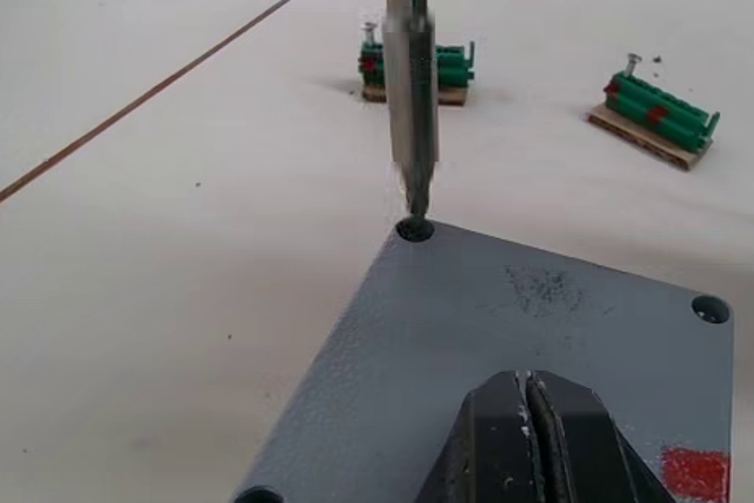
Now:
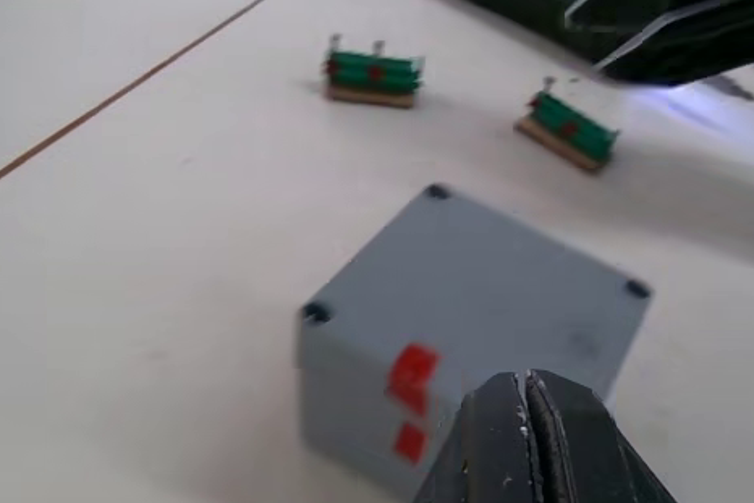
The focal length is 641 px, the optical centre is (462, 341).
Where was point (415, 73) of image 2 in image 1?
[468, 62]
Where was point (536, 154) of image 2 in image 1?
[615, 149]
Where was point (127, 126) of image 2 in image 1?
[133, 148]
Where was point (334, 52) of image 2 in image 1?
[367, 45]
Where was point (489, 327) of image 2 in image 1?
hidden
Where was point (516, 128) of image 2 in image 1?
[590, 120]
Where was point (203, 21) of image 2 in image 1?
[226, 23]
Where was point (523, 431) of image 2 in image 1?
on the gripper
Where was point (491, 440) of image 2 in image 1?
on the gripper
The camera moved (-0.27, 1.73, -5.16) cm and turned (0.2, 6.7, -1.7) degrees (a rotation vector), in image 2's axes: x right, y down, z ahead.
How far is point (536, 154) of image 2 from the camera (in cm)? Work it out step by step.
Same point in image 1: (615, 149)
Lens distortion: small
With the camera's turn undone = (615, 149) rotated by (-0.2, -6.7, 1.7) degrees = (543, 159)
Shift in x = 543 - 536 = 7 px, too small to triangulate
Depth by eye ≈ 31.9 cm
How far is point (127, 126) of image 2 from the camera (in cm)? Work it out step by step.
Same point in image 1: (133, 148)
Lens distortion: small
With the camera's turn undone = (133, 148) rotated by (-0.2, -6.7, 1.7) degrees = (39, 125)
Shift in x = 39 - 127 = -88 px
Pixels from centre = 39 - 462 = -423 px
Depth = (focal length × move right - pixels from centre × move ahead) / shift = (641 × (-0.27) - (-423) × (-5.16)) / (-88) = (-173.07 - 2182.68) / (-88) = -2355.75 / (-88) = 26.8 cm
